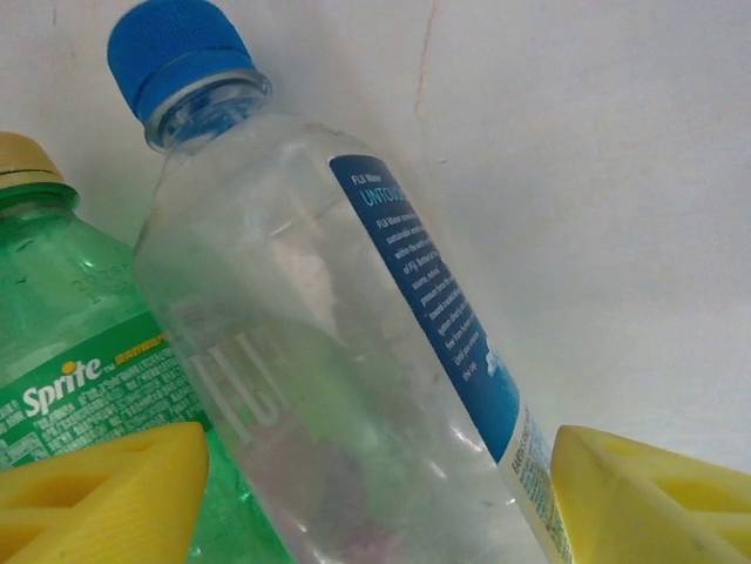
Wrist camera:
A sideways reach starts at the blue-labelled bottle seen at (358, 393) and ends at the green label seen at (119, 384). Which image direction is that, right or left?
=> left
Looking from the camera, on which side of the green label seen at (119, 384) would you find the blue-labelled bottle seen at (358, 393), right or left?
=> right
